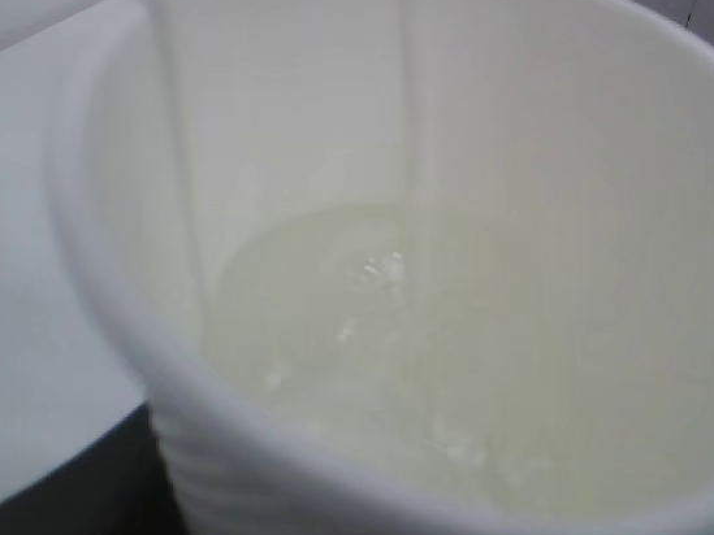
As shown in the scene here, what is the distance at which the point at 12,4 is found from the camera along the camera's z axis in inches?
20.18

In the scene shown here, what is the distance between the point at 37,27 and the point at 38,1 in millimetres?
22

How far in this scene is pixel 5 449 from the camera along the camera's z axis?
0.787 ft

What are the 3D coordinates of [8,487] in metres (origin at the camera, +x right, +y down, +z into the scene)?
(-0.120, 0.076, 0.229)

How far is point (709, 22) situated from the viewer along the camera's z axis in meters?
1.301

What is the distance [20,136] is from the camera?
404 millimetres

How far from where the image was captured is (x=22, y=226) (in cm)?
33.7

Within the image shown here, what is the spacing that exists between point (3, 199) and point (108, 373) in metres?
0.150

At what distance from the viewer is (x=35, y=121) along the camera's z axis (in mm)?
420

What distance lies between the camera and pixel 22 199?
35.5 centimetres

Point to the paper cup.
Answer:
[598, 135]

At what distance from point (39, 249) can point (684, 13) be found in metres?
1.394

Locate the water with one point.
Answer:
[390,331]

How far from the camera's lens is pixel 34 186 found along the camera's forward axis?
365mm

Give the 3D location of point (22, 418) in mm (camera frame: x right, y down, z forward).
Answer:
(-127, 57, 250)
